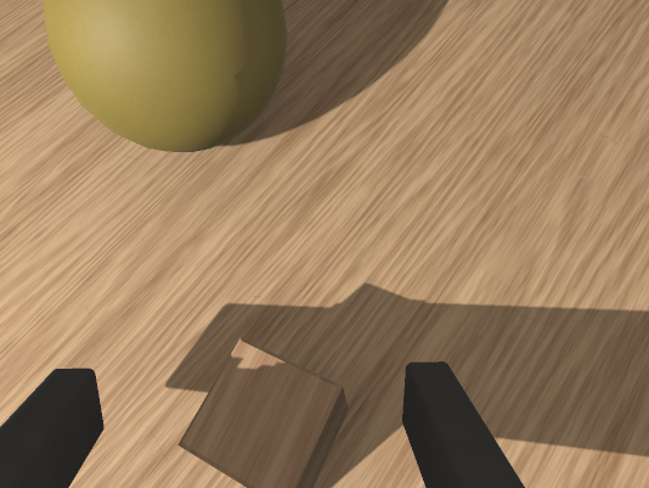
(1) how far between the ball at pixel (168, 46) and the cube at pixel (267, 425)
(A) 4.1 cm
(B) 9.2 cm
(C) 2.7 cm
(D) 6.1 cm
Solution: B
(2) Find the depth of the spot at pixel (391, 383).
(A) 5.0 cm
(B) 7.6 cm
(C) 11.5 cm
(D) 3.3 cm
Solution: C
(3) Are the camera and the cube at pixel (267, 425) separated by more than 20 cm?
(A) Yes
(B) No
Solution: B
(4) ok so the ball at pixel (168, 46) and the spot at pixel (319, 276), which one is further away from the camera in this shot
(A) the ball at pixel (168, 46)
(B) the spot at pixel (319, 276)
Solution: B
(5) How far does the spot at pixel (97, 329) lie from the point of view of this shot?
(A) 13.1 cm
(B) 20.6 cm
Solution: A
